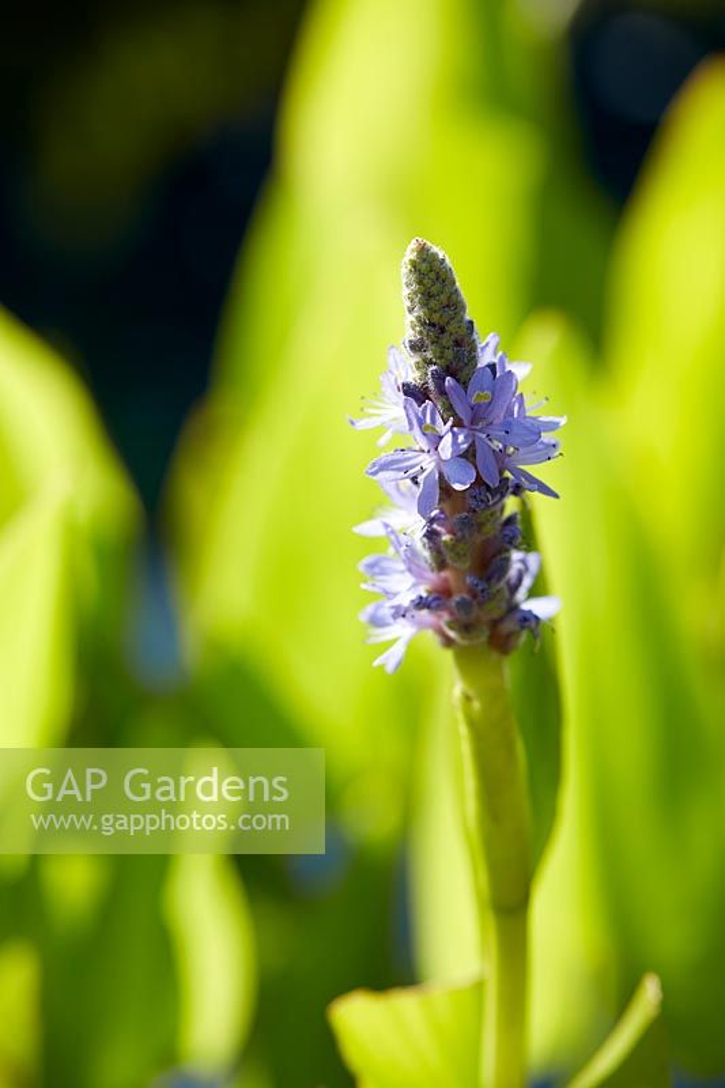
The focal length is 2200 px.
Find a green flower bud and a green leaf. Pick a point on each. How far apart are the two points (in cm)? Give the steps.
Green flower bud: pixel (435, 316), depth ≈ 32.3 cm
Green leaf: pixel (539, 728), depth ≈ 38.6 cm
Difference in the image plane ≈ 6.9 cm
Depth difference = 38.6 − 32.3 = 6.3 cm
Distance = √(difference in the image plane² + depth difference²) = √(6.9² + 6.3²) = 9.3 cm
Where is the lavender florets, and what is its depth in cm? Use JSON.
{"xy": [452, 479], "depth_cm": 32.4}
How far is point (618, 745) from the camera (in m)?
0.465
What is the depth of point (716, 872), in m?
0.472
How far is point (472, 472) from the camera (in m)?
0.325
